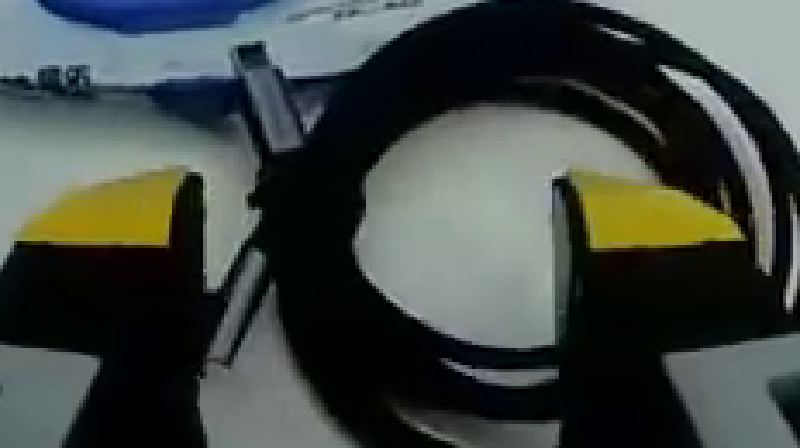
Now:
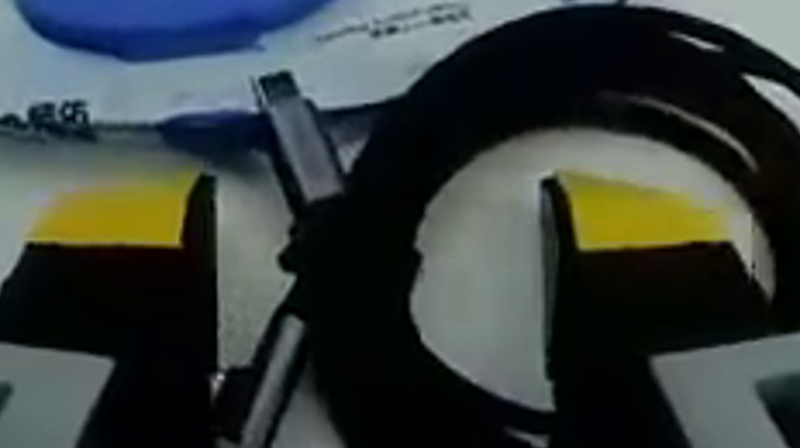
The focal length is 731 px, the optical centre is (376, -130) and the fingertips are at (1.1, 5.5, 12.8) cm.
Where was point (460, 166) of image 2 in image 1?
[405, 131]
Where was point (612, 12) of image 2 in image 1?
[547, 4]
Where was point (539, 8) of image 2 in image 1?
out of view
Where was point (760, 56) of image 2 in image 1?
[677, 50]
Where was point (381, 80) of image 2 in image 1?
[339, 55]
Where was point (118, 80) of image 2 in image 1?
[115, 50]
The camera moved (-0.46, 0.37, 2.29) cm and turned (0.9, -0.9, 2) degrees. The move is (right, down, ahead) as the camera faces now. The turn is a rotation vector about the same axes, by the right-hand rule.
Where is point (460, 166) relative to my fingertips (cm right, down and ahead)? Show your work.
Same point in image 1: (405, 131)
Lens distortion: too large to triangulate
Estimated depth ≈ 12.9 cm
Right of the camera ≈ 1.6 cm
Down from the camera ≈ 5.6 cm
Offset = (right, down, depth) − fingertips = (1.6, 5.6, 12.9) − (1.1, 5.5, 12.8) = (0.5, 0.1, 0.1) cm
Between the fingers? yes
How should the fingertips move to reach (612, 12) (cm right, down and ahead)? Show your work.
Same point in image 1: (547, 4)
Lens distortion: too large to triangulate
Estimated depth ≈ 14.4 cm
Right of the camera ≈ 4.9 cm
Down from the camera ≈ 2.9 cm
Offset = (right, down, depth) − fingertips = (4.9, 2.9, 14.4) − (1.1, 5.5, 12.8) = (3.8, -2.6, 1.6) cm
Between the fingers? no
